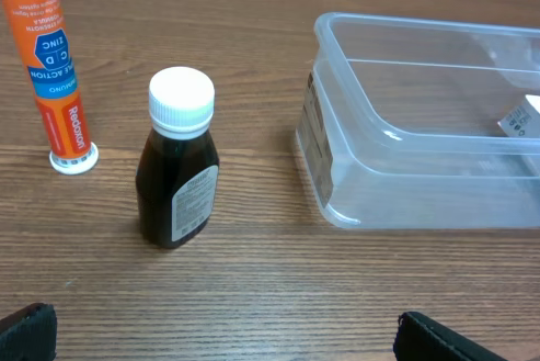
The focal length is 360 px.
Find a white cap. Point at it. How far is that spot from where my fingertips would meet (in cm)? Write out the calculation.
Where the fingertips would meet: at (222, 324), depth ≈ 9.5 cm
White cap: at (181, 91), depth ≈ 15.6 cm
Forward = object depth - fingertip depth = 15.6 - 9.5 = 6.1 cm
Right of the fingertips ≈ -1.9 cm
Down from the fingertips ≈ -8.0 cm
Distance = √(forward² + right² + down²) = √(6.1² + (-1.9)² + (-8.0)²) = 10.2 cm
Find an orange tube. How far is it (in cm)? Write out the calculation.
Position in the image: (54, 86)
Edge pixels: (33, 84), (75, 71)
Size in the image = √((75 - 33)² + (84 - 71)²) = 44 px
True size ≈ 2.4 cm
Depth = focal length · true size / size in the image = 360 · 2.4 / 44 = 19.6 cm
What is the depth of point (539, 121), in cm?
30.4
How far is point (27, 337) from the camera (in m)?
0.083
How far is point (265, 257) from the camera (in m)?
0.237
